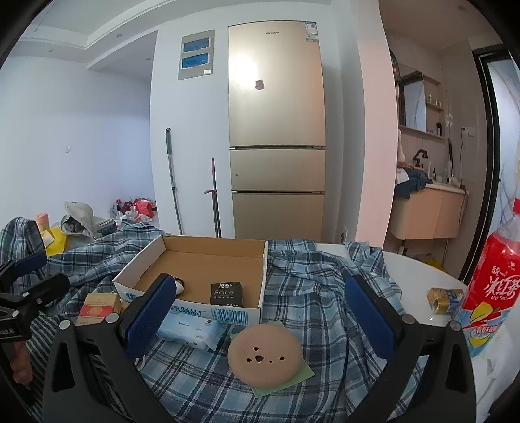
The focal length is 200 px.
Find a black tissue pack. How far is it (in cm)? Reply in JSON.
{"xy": [227, 293], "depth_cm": 27.6}
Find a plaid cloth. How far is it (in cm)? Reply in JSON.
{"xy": [302, 286], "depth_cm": 32.0}
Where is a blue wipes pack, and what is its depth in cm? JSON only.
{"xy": [190, 329], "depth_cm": 20.0}
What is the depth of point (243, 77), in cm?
89.8
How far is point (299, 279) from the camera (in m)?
0.344
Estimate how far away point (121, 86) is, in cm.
210.1
